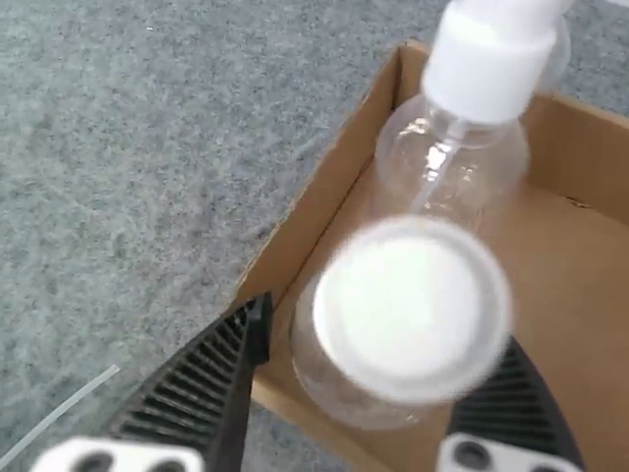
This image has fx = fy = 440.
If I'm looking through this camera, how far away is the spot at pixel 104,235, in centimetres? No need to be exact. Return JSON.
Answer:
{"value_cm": 26}
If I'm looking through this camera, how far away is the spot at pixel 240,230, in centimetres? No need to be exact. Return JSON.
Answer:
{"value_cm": 26}
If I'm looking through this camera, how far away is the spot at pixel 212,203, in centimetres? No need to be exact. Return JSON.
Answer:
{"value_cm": 27}
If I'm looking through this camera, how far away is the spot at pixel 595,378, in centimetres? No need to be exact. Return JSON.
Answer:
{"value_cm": 21}
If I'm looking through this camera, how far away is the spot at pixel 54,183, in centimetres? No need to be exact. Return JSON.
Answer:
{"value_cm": 27}
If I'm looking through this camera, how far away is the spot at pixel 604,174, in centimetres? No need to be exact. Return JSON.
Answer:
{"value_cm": 23}
